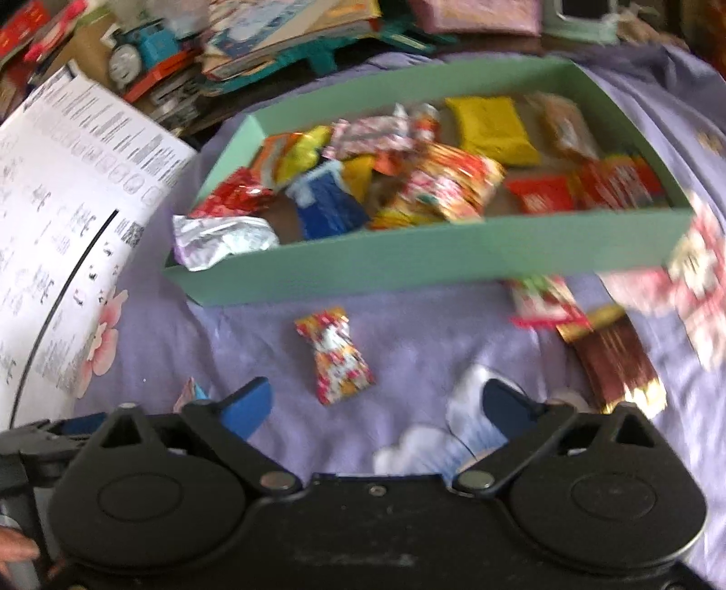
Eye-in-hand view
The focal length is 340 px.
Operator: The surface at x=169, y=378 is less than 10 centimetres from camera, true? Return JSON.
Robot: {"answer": false}
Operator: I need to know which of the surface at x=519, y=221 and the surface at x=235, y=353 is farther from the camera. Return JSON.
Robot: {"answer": "surface at x=235, y=353"}
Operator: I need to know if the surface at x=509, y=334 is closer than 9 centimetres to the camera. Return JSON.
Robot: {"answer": false}
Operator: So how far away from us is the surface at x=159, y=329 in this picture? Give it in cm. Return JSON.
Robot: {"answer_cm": 27.4}
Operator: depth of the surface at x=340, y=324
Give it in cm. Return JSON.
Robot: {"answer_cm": 21.5}
